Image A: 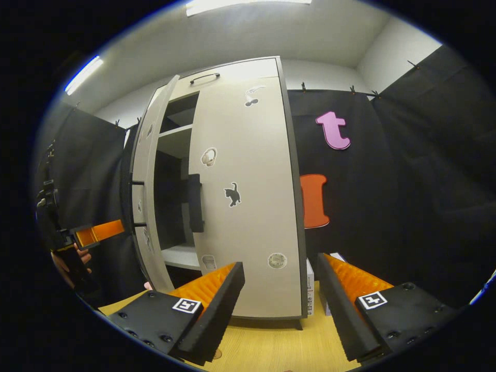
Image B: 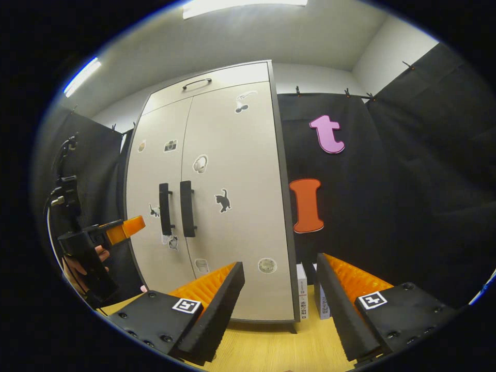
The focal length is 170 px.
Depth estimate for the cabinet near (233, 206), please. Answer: 35.7 cm
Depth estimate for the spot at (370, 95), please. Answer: 81.1 cm
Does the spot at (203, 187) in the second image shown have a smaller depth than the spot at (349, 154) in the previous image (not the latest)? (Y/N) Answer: Y
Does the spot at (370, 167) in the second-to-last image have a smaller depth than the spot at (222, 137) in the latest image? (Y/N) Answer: N
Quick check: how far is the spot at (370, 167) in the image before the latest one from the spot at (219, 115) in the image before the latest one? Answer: 84.2 cm
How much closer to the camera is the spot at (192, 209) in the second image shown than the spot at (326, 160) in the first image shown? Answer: 44.8 cm
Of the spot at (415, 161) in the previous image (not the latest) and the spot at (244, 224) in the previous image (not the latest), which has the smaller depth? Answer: the spot at (244, 224) in the previous image (not the latest)
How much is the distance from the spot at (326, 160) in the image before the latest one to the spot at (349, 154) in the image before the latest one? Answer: 15.4 cm
